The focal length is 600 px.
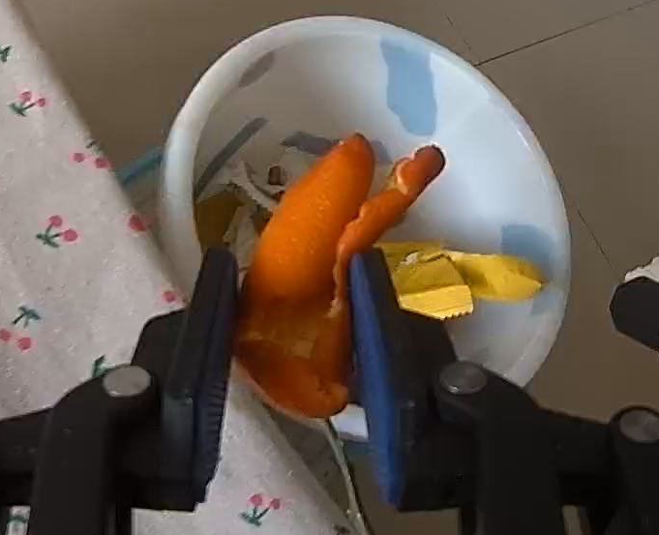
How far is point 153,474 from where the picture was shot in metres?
0.07

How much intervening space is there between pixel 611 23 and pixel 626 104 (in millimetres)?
214

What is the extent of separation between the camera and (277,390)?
116 millimetres

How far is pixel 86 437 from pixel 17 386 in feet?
0.32

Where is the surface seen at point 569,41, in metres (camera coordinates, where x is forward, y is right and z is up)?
(0.909, 0.420, 0.366)

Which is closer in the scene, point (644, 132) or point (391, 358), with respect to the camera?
point (391, 358)

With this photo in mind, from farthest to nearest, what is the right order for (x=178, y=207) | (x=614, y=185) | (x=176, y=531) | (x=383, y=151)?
(x=614, y=185) > (x=383, y=151) > (x=178, y=207) > (x=176, y=531)

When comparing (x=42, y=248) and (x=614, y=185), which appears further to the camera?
(x=614, y=185)

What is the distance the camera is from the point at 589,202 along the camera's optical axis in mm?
781

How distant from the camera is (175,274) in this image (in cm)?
18.8

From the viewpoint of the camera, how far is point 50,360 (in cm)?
15.8

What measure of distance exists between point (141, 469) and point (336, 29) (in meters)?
0.23

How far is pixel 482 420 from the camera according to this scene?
7.7cm

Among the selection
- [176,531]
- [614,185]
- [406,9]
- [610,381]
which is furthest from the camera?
[614,185]

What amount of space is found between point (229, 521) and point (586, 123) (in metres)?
0.85

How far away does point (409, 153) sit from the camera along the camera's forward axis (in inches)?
13.25

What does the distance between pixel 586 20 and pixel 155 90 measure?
82.4 cm

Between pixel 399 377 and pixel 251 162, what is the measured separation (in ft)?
0.90

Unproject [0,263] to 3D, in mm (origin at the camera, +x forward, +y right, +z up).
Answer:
(159, -97, -3)

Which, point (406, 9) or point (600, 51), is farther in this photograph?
point (600, 51)

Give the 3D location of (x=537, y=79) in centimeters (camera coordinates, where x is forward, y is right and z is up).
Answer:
(82.5, 31.7, 26.8)

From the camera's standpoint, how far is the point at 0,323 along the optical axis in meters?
0.15

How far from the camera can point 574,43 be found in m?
0.92
